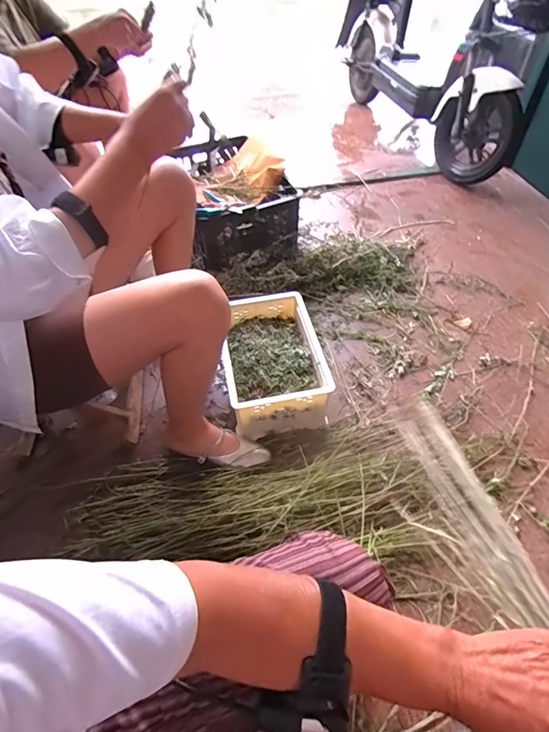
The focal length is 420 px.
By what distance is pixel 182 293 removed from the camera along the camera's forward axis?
62.4 cm

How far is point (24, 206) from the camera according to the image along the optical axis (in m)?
0.477

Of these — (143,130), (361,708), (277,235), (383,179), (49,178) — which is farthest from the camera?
(383,179)

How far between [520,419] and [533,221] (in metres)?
1.084

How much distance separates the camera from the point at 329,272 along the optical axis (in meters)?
1.401

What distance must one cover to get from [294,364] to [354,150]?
1.627 m

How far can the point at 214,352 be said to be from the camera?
0.710m

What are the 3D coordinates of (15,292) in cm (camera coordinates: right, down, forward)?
(-27.4, -7.7, 44.1)

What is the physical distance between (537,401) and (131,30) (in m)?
1.389

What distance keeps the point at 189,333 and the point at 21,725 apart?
51.8 centimetres

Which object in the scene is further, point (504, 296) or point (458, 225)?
point (458, 225)

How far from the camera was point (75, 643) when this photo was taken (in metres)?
0.214

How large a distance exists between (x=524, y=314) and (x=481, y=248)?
15.15 inches

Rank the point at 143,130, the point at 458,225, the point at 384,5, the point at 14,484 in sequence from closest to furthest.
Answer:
the point at 143,130 < the point at 14,484 < the point at 458,225 < the point at 384,5

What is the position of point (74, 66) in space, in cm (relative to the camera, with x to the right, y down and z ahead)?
(-47.4, -70.9, 98.6)

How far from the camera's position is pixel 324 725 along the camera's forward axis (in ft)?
1.026

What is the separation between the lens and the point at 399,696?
309 millimetres

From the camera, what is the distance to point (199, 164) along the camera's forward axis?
5.032ft

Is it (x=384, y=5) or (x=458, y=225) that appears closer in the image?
(x=458, y=225)

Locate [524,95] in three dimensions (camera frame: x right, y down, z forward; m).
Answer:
(1.146, -1.240, 1.910)

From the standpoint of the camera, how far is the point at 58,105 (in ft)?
2.576

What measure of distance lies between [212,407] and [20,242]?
722 mm
